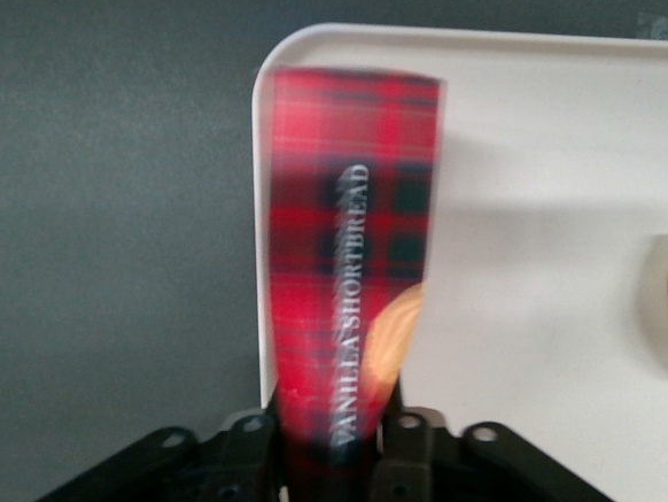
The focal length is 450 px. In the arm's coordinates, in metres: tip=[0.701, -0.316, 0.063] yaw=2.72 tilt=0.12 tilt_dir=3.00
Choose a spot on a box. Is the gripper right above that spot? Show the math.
Box: pixel (350, 268)
Going straight down, the gripper lands at: (337, 383)
Offset right in the image ≈ 0.003 m
Offset up in the image ≈ 0.053 m
Image right, in the arm's axes = (cos(yaw), sin(yaw)) = (cos(2.72), sin(2.72)) = (-0.912, 0.409)
Image up, in the arm's axes = (-sin(yaw), cos(yaw)) = (-0.409, -0.912)
Move = offset right · image right + offset up · image up = 0.003 · (-0.912, 0.409) + 0.053 · (-0.409, -0.912) = (-0.024, -0.047) m
New position = tip + move = (0.701, -0.316) + (-0.024, -0.047) = (0.677, -0.363) m
Distance to move = √((-0.024)² + (-0.047)²) = 0.053 m
Lined up (within 0.02 m)? 0.053 ≥ 0.02, so no
